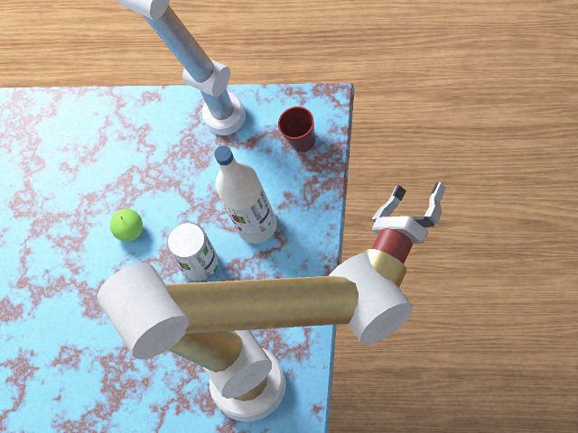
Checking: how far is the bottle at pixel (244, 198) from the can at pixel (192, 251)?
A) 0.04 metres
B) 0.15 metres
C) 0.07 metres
B)
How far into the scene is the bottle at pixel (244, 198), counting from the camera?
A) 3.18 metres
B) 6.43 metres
A)
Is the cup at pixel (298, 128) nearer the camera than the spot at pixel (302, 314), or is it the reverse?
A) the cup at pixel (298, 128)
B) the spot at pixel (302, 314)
B)
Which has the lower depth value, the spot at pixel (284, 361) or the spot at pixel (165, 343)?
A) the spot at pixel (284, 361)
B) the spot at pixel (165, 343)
B)
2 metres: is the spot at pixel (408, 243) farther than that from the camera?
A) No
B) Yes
B)
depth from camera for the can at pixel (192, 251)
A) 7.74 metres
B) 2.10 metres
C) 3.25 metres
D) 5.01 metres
C)
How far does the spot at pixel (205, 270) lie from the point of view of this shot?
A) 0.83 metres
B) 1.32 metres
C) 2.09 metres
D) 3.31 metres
D)
